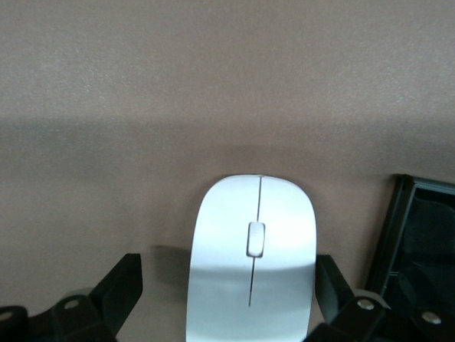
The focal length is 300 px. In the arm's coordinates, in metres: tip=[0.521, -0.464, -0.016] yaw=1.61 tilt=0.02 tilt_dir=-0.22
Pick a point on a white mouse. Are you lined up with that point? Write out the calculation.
White mouse: at (253, 258)
Spot straight below the gripper: (228, 273)
Error right in the picture ≈ 0.013 m
Error up in the picture ≈ 0.025 m
Picture right, in the arm's axes = (cos(yaw), sin(yaw)) = (cos(1.61), sin(1.61)) = (-0.039, 0.999)
Picture up, in the arm's axes = (-sin(yaw), cos(yaw)) = (-0.999, -0.039)
Move = error right × picture right + error up × picture up = 0.013 × (-0.039, 0.999) + 0.025 × (-0.999, -0.039) = (-0.025, 0.012) m
Target = tip + move = (0.521, -0.464) + (-0.025, 0.012) = (0.496, -0.452) m
Distance to move = √((-0.025)² + 0.012²) = 0.028 m
Lined up (within 0.02 m)? 0.028 ≥ 0.02, so no
